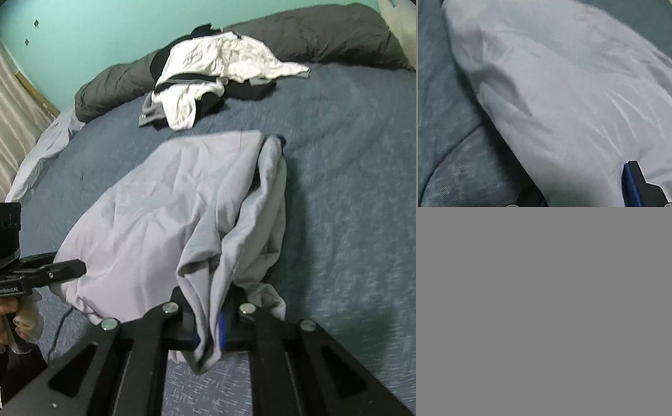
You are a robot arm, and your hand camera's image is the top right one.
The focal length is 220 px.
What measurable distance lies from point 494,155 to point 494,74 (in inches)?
3.76

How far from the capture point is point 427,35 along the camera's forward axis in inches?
9.50

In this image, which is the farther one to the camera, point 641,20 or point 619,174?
point 641,20

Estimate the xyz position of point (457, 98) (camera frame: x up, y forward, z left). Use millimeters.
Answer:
(6, 221, 93)

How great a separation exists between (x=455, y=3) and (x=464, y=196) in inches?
6.70

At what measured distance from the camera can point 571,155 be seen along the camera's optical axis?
10.5 cm

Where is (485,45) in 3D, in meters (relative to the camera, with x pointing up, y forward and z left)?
(0.042, 0.155, 0.045)

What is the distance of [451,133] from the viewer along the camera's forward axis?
0.656ft

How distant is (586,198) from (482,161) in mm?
134

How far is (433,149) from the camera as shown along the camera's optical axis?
0.186 metres

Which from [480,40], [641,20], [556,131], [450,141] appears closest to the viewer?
[556,131]

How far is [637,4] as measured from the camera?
670 millimetres

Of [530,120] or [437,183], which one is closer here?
[530,120]

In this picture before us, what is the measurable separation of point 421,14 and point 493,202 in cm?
25.2

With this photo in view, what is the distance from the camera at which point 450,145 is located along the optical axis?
0.194m

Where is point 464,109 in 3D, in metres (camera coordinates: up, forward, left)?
(-0.005, 0.219, 0.084)

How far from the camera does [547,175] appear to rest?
0.330 feet

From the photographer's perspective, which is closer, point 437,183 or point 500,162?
point 437,183

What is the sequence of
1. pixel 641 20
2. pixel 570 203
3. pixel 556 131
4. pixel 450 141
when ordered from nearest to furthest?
pixel 570 203 < pixel 556 131 < pixel 450 141 < pixel 641 20

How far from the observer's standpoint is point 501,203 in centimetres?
18.4

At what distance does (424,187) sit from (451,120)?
7.0cm

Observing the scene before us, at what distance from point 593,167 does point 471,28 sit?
0.139 meters

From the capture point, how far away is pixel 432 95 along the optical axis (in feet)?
0.688
